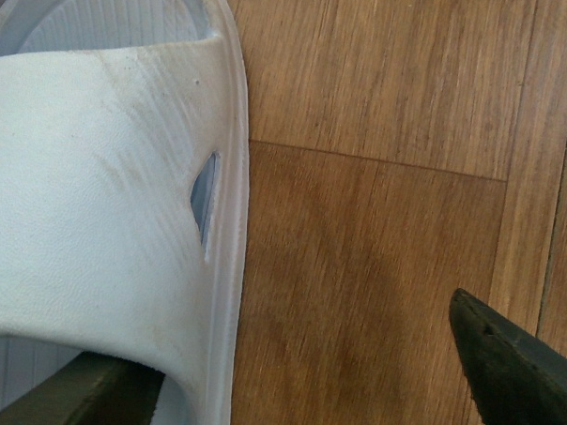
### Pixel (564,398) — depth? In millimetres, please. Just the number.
64

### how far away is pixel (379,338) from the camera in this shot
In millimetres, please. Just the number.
124

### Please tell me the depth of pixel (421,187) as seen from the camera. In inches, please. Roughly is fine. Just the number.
5

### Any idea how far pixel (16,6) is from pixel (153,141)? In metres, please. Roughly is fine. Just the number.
0.08

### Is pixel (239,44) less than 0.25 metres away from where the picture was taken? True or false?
true

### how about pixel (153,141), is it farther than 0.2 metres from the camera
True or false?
false

